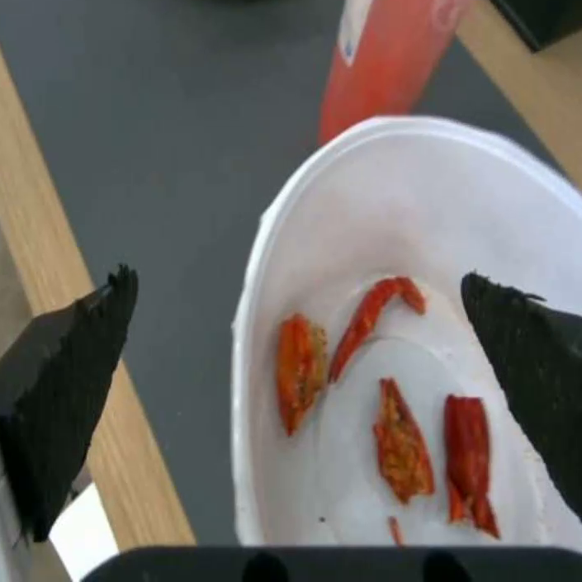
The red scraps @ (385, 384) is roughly 2.7 cm across.
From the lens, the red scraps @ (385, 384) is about 26.0 cm away.
